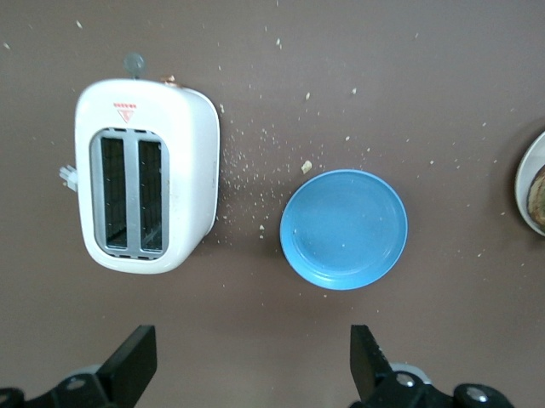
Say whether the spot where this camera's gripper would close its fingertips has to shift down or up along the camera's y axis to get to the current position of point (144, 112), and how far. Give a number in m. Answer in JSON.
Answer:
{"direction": "up", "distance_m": 0.161}

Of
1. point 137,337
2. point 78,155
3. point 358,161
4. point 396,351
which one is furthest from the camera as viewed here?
point 396,351

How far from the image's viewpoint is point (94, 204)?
36.8 cm

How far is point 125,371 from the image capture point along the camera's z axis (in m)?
0.121

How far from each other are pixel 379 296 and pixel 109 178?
45.4 centimetres

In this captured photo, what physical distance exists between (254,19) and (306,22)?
7.5cm

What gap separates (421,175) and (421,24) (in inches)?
8.49

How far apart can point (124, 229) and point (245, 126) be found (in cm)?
22.6

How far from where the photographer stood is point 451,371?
60.0cm

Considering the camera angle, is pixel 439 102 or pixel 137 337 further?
pixel 439 102

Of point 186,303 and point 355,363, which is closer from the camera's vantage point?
point 355,363

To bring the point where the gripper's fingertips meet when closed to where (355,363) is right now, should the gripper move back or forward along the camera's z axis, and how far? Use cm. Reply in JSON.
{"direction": "back", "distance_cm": 2.6}

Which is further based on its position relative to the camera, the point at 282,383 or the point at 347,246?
the point at 282,383

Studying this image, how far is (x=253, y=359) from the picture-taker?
1.981 ft

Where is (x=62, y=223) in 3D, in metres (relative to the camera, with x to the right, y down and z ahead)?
(-0.355, 0.026, 0.547)

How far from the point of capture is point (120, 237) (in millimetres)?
396

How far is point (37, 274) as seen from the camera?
57.2 centimetres

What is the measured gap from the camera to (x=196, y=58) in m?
0.477

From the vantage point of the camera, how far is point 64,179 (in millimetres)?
526

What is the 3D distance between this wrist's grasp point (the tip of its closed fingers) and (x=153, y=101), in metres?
0.272

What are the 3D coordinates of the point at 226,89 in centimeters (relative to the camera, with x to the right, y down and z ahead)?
(-7.3, -17.5, 48.7)

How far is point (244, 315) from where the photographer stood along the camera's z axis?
1.908ft

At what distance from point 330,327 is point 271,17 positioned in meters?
0.507

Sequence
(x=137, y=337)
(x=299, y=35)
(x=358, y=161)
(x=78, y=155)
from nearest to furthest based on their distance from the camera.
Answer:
(x=137, y=337) → (x=78, y=155) → (x=299, y=35) → (x=358, y=161)

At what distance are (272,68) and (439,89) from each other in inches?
9.68

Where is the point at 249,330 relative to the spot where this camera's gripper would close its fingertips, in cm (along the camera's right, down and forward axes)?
(-3.5, 15.7, 42.5)

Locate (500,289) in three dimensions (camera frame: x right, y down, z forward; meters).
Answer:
(0.383, 0.139, 0.556)
